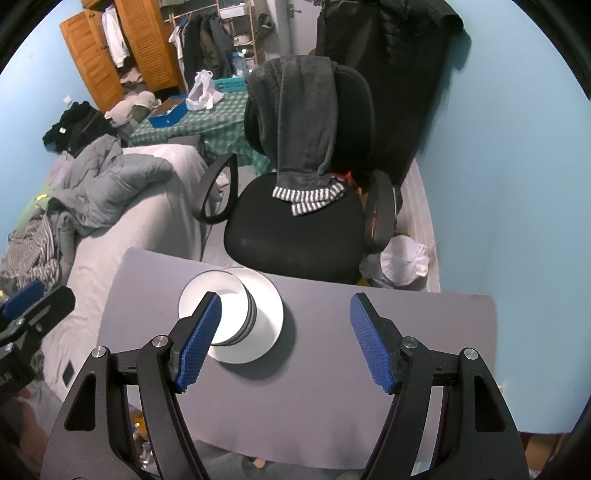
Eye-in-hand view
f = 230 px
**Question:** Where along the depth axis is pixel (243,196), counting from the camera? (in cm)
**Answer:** 81.4cm or so.

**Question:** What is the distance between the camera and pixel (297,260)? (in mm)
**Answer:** Looks like 695mm.

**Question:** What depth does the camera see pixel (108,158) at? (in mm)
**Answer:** About 967mm.

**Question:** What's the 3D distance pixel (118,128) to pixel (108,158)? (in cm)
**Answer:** Just about 64.8cm.

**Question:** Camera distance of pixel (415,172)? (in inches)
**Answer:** It's roughly 37.1in from the lens.

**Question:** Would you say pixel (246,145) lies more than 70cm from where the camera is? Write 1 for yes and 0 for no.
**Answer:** 1

